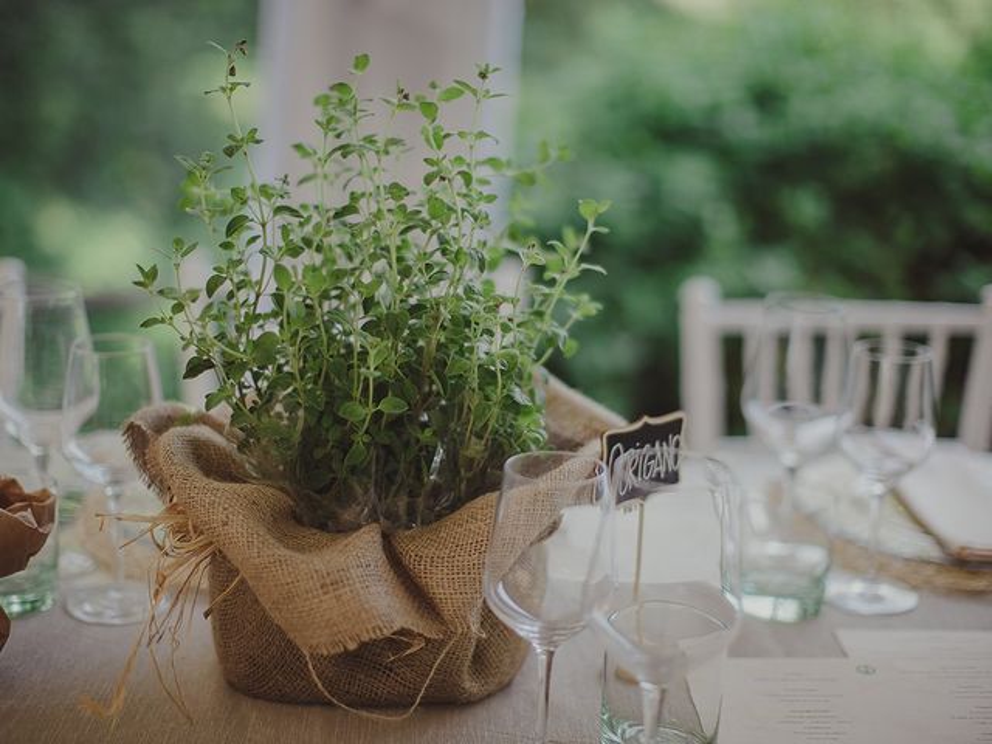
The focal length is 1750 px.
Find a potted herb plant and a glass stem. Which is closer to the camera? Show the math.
Potted herb plant: at (358, 400), depth: about 99.9 cm
Glass stem: at (874, 527), depth: about 123.4 cm
Compare the depths: 99.9 < 123.4
Answer: potted herb plant
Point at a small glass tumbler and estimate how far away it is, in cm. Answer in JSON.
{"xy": [783, 558], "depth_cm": 123.2}
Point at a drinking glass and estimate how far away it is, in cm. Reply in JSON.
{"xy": [794, 436], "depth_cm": 126.3}
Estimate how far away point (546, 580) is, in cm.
93.7
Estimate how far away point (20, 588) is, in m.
1.133
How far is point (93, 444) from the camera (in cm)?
114.6
